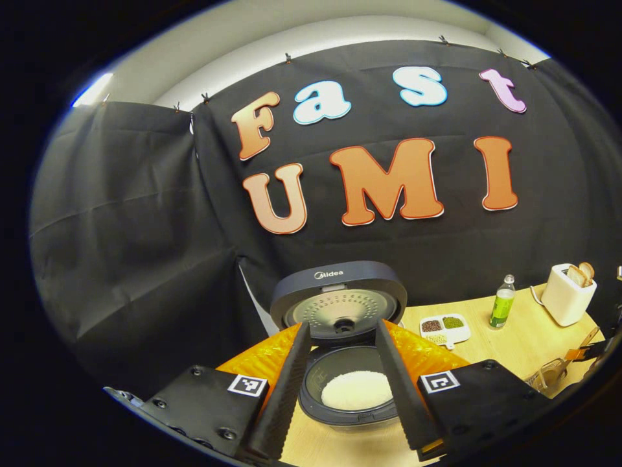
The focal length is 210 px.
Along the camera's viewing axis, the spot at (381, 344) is 4.5 inches out.
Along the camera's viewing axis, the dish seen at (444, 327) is 18.8 inches out.
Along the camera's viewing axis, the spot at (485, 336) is 14.2 inches out.
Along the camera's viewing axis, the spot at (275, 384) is 2.6 inches out.
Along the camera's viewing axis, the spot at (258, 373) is 3.0 inches out.
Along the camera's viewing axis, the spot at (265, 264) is 44.5 inches out.
